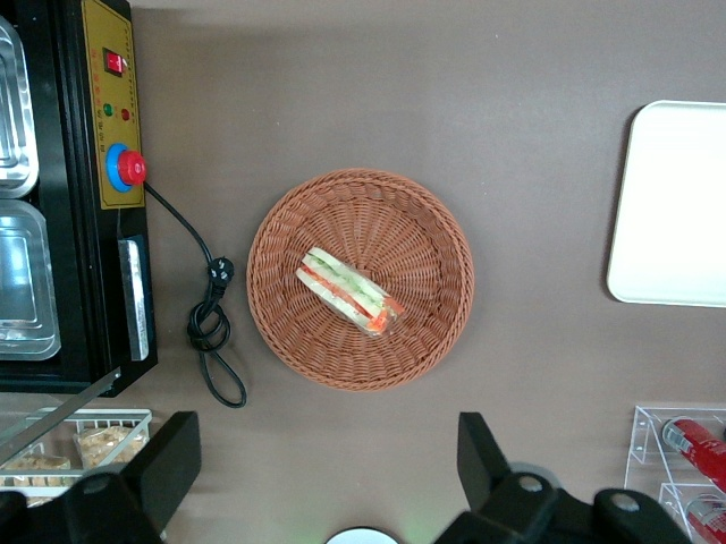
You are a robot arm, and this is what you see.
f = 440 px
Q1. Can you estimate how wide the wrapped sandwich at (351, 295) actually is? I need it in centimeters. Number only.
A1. 5.3

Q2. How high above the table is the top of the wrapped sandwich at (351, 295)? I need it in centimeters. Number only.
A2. 12.9

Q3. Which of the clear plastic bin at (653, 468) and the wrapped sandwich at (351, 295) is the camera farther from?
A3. clear plastic bin

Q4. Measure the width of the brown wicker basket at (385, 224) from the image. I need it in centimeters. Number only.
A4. 29.0

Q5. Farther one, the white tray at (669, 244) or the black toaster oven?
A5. white tray

